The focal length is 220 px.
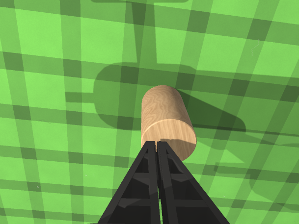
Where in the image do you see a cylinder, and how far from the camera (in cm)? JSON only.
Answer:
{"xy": [167, 121], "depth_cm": 12.4}

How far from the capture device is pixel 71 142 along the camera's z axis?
19.7 cm

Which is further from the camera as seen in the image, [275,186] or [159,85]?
[275,186]

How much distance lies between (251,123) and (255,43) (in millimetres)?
69

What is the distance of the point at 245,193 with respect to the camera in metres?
0.233

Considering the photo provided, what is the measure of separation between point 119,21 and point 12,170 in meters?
0.178

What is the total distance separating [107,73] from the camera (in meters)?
0.167

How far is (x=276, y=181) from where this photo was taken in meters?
0.225

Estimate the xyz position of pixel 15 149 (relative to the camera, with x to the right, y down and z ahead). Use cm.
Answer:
(-12.7, 3.5, 19.9)

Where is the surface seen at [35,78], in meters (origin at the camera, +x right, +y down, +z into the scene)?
(-0.090, -0.027, 0.168)

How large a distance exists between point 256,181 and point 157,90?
0.149 metres

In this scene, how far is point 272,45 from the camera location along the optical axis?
0.161m

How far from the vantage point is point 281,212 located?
24.8cm

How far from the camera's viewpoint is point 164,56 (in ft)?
0.532

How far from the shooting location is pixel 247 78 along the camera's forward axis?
172mm

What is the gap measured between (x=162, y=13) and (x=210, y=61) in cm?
5.0
